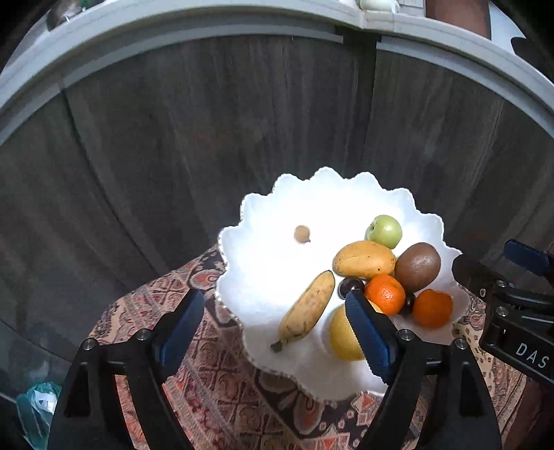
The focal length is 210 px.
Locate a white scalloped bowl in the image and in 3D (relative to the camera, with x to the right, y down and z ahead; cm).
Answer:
(263, 222), at (-1.3, -1.5, 25.6)

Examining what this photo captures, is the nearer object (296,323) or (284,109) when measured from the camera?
(296,323)

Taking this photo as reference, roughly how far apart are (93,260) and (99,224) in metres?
0.07

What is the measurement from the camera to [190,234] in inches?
12.68

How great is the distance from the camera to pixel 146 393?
4.2 cm

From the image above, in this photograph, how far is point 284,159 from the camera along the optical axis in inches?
13.42

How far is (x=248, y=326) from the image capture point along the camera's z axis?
0.552 feet

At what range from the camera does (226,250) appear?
20.9 cm

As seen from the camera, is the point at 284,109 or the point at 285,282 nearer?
the point at 285,282

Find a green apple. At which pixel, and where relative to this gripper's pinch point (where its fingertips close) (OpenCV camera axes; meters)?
[385, 231], offset (0.138, -0.040, 0.112)

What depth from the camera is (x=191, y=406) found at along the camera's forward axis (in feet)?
0.50

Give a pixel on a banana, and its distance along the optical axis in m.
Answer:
[307,306], 0.199 m

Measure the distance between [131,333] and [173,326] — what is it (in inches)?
7.96

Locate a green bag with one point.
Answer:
(35, 408)

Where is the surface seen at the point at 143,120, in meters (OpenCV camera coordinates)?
(-0.144, -0.126, 0.178)

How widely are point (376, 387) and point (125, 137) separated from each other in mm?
341

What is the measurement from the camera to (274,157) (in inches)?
12.82

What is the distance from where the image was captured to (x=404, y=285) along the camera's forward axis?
20.6 cm

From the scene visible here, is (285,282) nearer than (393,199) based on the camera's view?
Yes

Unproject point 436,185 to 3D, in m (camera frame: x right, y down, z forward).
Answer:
(0.275, -0.084, 0.280)

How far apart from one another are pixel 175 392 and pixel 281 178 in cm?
28.9

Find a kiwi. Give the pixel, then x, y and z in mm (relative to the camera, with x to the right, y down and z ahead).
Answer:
(417, 266), at (158, 35, 196)

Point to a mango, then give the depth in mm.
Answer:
(364,260), 226 mm
